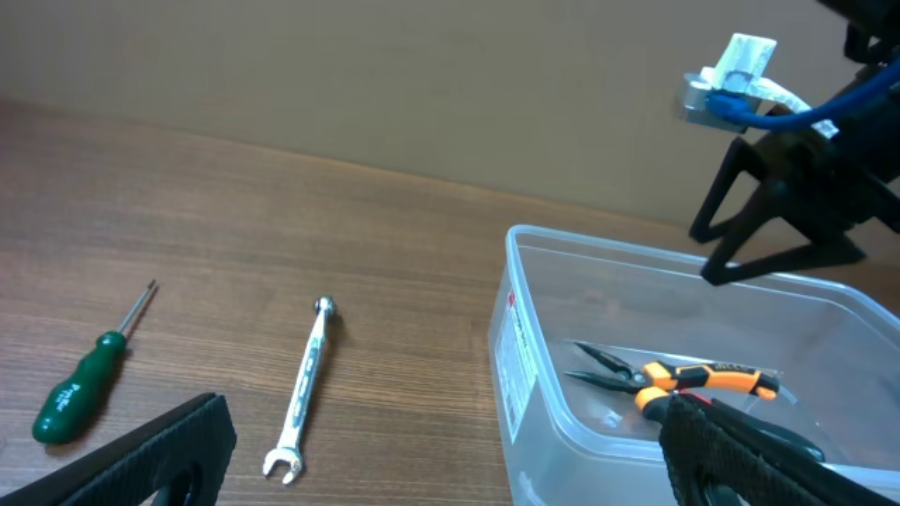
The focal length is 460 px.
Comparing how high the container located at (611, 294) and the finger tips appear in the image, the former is higher.
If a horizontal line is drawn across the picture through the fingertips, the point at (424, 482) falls below it.
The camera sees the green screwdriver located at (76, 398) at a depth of 9.5 inches.
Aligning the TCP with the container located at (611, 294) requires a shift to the right.
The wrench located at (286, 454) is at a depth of 9.7 inches.
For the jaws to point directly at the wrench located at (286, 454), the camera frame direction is down.
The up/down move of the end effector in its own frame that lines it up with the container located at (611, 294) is 4.6 inches down.
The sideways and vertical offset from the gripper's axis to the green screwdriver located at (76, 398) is 7.9 inches left and 4.1 inches down.
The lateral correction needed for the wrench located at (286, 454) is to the left.
